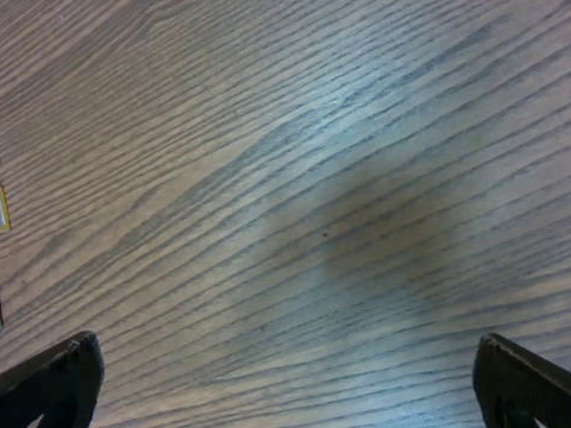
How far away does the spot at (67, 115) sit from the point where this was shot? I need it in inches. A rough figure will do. approximately 9 in
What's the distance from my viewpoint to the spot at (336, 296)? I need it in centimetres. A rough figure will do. approximately 21 cm
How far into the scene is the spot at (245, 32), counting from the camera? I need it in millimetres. approximately 204 mm
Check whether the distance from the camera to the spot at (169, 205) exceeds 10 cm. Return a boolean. true
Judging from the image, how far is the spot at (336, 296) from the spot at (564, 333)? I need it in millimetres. approximately 112 mm
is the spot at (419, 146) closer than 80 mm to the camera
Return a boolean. false
